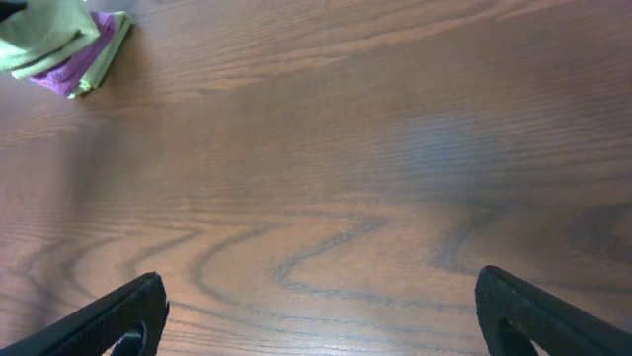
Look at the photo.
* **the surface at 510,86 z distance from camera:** 26 cm
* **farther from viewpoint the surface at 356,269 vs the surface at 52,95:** The surface at 52,95
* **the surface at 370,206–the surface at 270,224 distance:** 10 cm
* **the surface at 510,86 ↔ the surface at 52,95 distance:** 73 cm
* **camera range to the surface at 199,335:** 29 cm
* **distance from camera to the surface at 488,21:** 29 cm
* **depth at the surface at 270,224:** 31 cm
